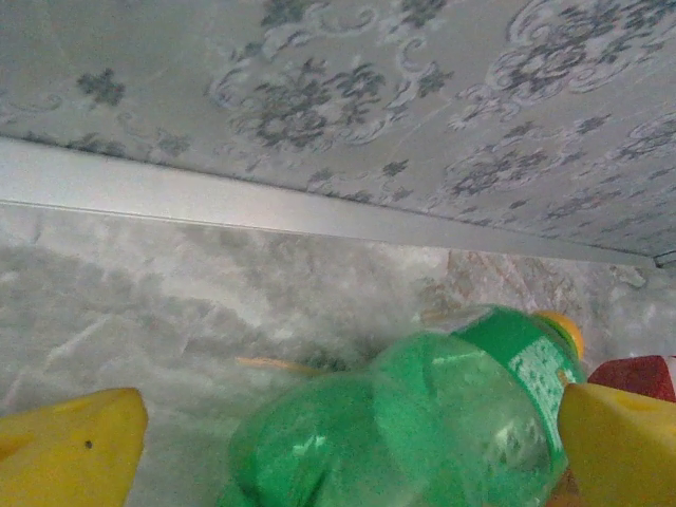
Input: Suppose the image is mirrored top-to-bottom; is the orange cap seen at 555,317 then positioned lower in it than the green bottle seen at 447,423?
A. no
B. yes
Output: B. yes
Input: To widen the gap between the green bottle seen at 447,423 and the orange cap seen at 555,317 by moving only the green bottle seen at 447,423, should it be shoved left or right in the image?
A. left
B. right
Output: A. left
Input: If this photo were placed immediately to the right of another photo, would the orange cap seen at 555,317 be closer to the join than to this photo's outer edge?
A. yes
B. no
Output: B. no
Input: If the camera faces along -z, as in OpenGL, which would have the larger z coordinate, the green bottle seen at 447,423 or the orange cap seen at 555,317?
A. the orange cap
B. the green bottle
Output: B. the green bottle
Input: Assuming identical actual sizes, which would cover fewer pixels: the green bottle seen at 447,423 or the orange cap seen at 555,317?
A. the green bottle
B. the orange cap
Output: B. the orange cap
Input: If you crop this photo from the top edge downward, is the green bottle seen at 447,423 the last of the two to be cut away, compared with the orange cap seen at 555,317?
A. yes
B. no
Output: A. yes
